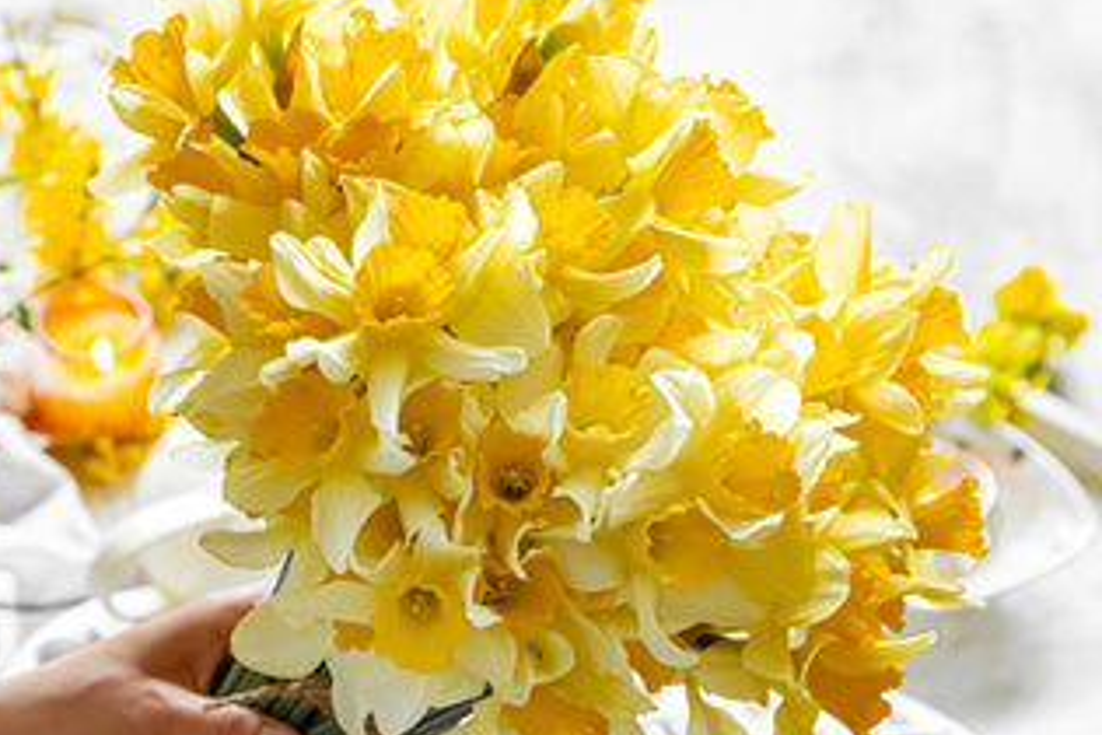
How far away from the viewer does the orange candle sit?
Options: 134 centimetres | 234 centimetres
134 centimetres
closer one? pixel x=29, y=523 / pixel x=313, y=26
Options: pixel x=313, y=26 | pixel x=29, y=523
pixel x=313, y=26
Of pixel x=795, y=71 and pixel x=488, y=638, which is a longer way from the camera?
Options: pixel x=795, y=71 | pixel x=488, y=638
pixel x=795, y=71
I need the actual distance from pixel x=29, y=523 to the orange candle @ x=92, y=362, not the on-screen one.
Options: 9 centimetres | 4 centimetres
9 centimetres
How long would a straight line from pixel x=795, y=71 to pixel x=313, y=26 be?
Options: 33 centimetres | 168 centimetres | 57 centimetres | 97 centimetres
97 centimetres
